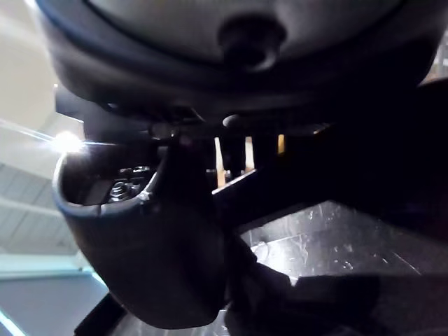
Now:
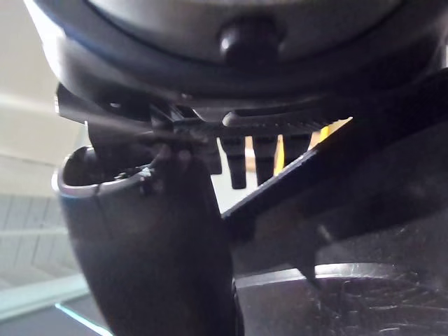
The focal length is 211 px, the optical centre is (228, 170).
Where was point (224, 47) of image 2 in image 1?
moved
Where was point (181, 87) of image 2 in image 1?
on the gripper
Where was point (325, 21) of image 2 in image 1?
on the gripper
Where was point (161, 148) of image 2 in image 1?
moved
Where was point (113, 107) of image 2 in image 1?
on the gripper
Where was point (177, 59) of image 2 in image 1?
on the gripper
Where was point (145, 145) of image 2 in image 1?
moved
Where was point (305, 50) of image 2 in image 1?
on the gripper
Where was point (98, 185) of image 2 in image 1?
on the gripper
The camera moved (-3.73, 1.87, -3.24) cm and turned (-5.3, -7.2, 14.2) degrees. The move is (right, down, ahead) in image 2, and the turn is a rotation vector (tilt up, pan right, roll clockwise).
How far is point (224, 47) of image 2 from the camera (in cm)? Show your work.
In image 1: it moved, so can't triangulate
Depth ≈ 4.6 cm
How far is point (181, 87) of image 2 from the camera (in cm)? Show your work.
In image 1: it moves with the camera, so can't triangulate
Depth ≈ 5.4 cm
